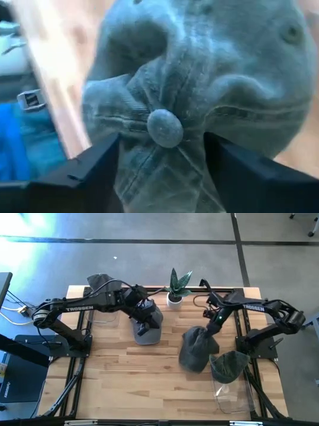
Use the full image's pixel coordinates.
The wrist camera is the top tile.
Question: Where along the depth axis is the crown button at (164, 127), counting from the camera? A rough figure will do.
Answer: 9 cm

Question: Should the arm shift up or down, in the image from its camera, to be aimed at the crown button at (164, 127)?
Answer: up

